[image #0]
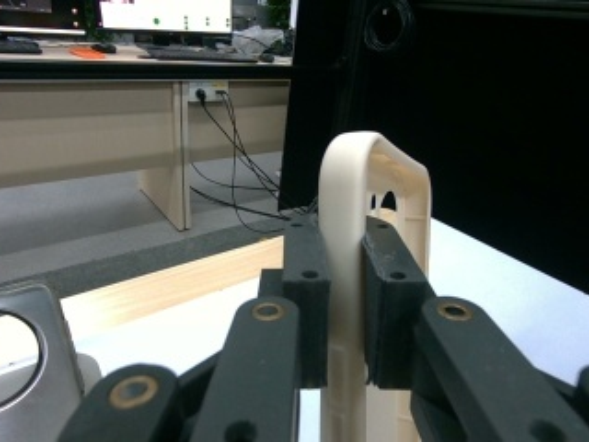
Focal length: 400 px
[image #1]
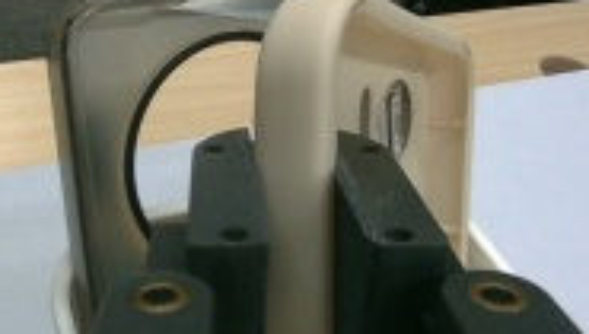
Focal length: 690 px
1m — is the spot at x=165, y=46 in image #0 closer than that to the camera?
Nope

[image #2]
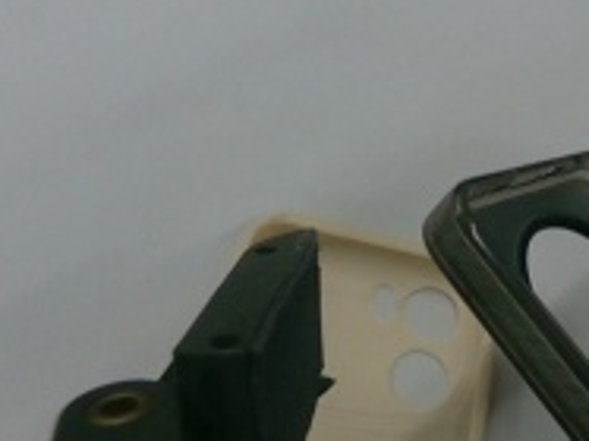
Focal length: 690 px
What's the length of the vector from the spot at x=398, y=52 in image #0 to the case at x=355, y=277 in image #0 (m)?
1.3

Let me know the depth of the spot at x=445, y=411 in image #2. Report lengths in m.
0.2

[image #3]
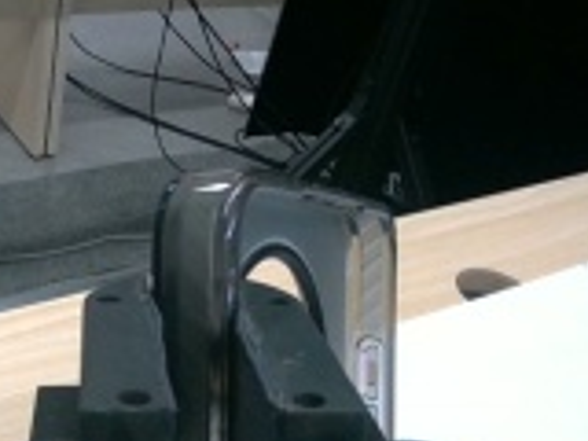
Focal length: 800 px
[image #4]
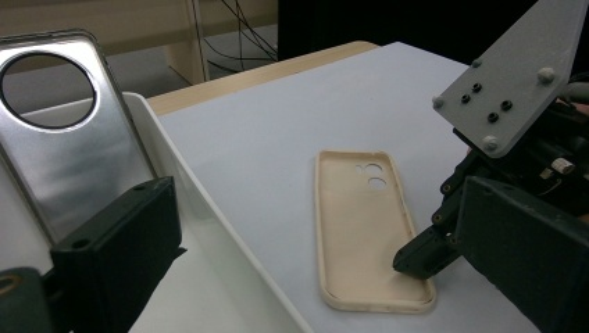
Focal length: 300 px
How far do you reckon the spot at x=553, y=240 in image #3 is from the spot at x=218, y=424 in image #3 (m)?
0.5

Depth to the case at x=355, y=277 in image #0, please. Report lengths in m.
0.1

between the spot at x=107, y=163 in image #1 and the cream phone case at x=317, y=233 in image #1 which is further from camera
spot at x=107, y=163 in image #1

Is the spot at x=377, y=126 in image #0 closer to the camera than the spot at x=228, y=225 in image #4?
Nope

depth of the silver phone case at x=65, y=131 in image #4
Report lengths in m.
0.2

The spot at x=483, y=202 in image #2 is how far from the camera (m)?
0.1

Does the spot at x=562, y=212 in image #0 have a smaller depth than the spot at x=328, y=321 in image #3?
Nope

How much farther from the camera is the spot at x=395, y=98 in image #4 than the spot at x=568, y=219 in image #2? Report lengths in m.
0.3

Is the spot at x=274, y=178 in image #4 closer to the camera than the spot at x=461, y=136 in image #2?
Nope

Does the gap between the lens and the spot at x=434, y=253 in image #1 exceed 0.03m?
Yep

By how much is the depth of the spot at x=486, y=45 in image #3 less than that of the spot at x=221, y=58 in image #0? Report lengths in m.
0.2

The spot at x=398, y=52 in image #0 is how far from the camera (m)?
1.2

